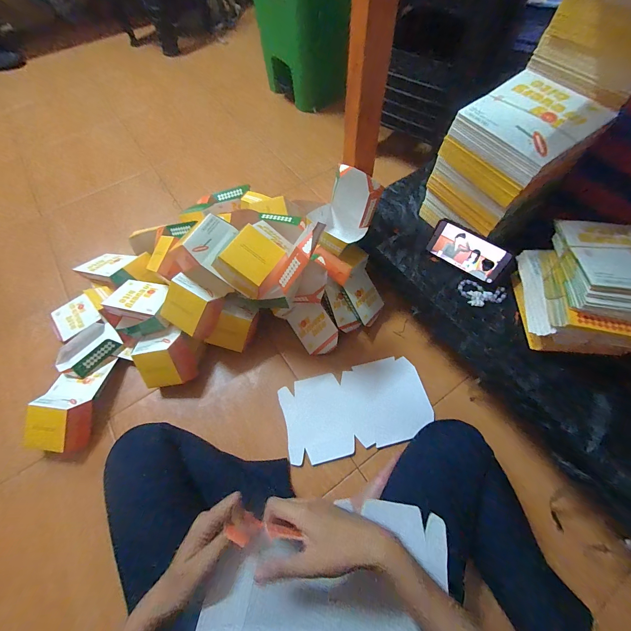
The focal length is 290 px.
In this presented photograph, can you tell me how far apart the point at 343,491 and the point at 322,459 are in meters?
0.069

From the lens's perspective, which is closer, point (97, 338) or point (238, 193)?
point (97, 338)

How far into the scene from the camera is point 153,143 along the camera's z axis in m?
1.100

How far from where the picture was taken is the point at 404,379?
667mm

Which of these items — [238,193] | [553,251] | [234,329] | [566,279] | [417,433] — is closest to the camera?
[566,279]

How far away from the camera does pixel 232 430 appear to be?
639 millimetres

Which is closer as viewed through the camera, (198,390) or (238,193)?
(198,390)

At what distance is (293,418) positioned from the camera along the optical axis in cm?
64.3

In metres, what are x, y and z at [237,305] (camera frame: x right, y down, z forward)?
(-0.176, -0.022, 0.662)

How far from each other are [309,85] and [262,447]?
50.53 inches

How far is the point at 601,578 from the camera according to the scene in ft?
1.651

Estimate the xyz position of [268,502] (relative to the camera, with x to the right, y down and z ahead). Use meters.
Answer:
(-0.058, 0.230, 0.363)

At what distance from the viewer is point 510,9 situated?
2.264 feet

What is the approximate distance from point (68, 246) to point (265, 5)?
3.461 ft

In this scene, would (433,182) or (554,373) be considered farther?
(433,182)

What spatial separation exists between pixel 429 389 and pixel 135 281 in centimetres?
72.5

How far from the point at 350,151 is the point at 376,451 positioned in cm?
59.5

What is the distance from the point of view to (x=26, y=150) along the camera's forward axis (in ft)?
3.632

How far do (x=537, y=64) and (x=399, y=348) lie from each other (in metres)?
0.594

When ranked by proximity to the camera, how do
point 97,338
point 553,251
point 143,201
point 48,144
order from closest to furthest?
point 553,251 < point 97,338 < point 143,201 < point 48,144

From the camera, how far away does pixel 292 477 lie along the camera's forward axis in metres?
0.594

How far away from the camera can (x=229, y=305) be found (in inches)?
25.58

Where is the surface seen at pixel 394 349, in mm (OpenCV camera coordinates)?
(193, 84, 724)
